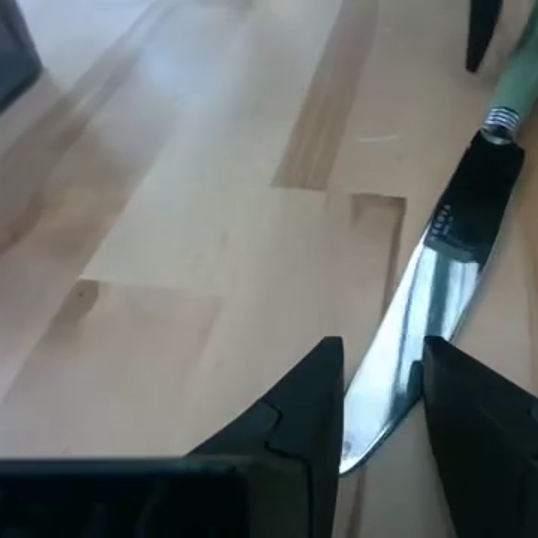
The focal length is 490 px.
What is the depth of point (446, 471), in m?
0.09
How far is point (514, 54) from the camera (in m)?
0.16
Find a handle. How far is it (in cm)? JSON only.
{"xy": [534, 60], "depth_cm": 15.7}
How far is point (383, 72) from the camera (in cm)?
16.9
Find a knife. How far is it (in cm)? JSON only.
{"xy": [428, 308], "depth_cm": 10.7}
